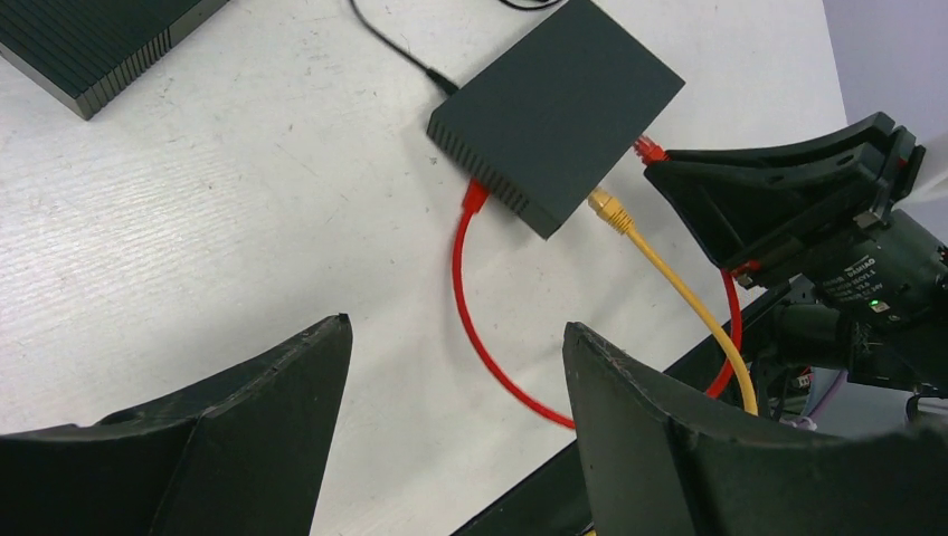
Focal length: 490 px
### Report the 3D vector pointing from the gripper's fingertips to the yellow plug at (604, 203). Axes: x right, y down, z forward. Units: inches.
[3.4, -2.3, 5.7]

